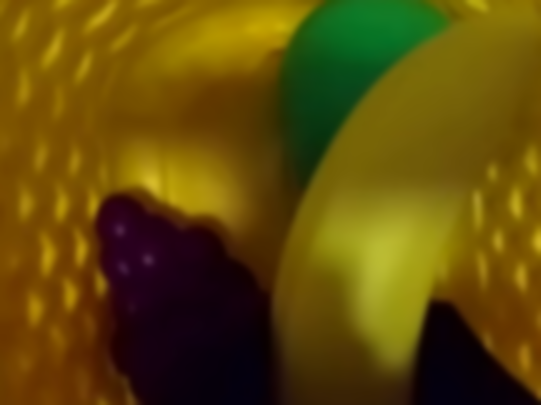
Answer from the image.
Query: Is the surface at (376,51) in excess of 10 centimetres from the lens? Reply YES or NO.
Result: YES.
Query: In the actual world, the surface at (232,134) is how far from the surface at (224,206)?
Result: 2.5 centimetres.
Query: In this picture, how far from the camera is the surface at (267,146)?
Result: 22.2 centimetres.
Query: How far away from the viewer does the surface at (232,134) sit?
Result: 22.1 centimetres.
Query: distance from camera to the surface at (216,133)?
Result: 22.1 centimetres.
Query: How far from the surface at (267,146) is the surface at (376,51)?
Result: 5.4 centimetres.
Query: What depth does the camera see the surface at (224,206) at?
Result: 22.1 centimetres.
